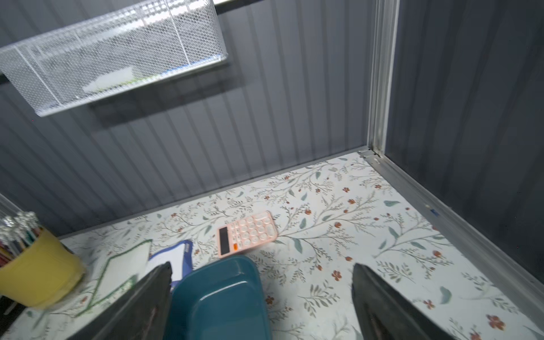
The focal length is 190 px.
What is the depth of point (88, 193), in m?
0.62
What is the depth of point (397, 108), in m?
0.52
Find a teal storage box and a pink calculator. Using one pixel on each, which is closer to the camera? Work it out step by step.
Teal storage box: at (218, 308), depth ≈ 35.7 cm
Pink calculator: at (252, 231), depth ≈ 46.3 cm
Depths: 35.7 < 46.3
Closer to the camera: teal storage box
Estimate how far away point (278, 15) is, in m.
0.45
